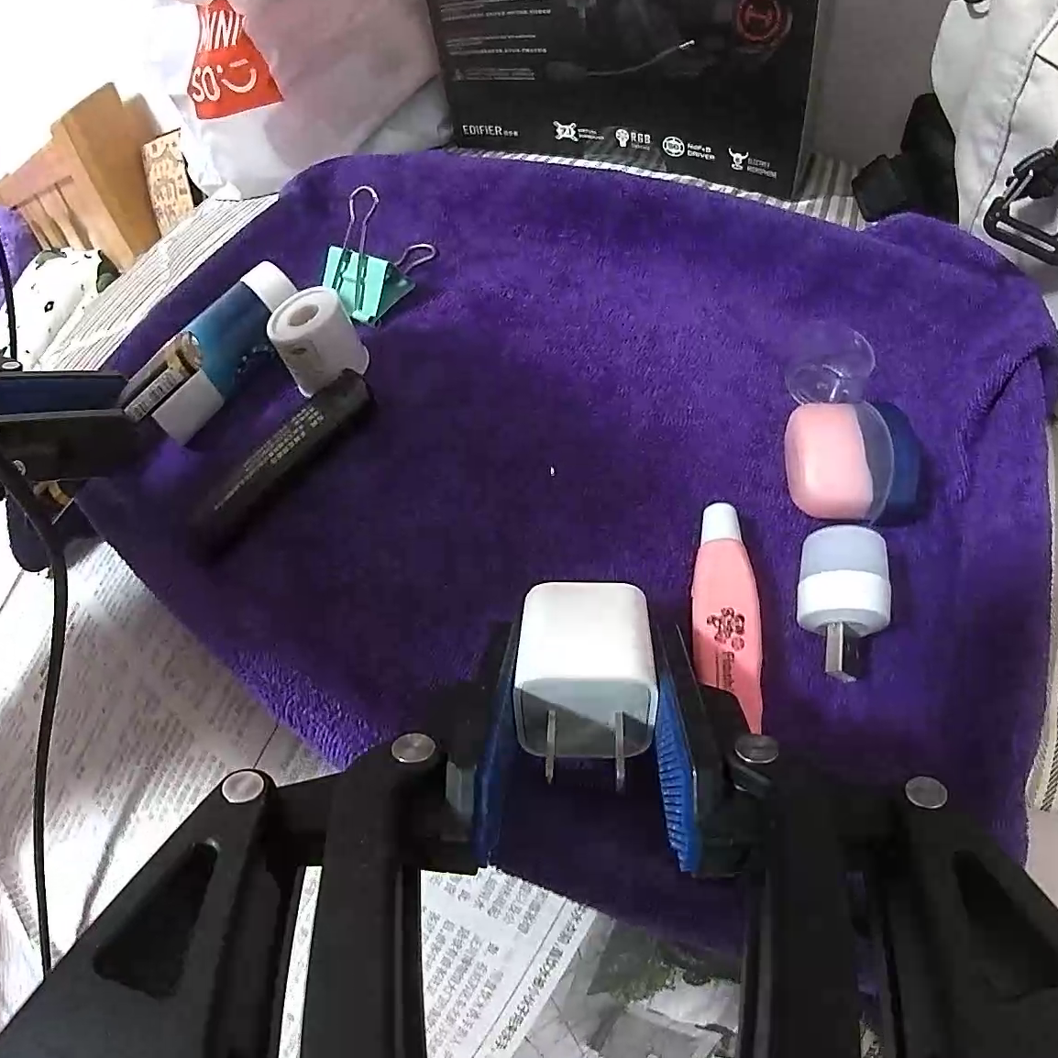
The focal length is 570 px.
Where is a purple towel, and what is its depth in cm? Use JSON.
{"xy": [575, 380], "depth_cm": 18.1}
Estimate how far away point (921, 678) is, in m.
0.120
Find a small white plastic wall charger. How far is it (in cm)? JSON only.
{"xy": [585, 696], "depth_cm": 10.0}
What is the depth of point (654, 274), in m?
0.203
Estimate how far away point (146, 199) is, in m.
0.551
